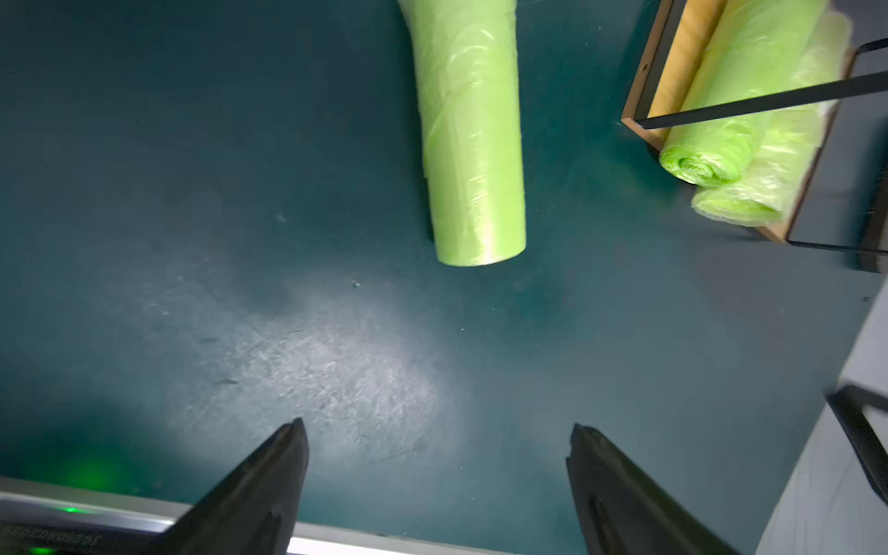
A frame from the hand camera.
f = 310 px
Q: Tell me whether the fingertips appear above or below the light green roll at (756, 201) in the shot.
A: below
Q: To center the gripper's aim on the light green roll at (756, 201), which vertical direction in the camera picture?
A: up
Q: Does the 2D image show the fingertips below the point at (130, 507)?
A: no
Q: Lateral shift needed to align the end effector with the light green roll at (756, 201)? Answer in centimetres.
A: right by 23.0
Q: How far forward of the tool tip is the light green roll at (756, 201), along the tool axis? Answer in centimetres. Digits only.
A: 15.9
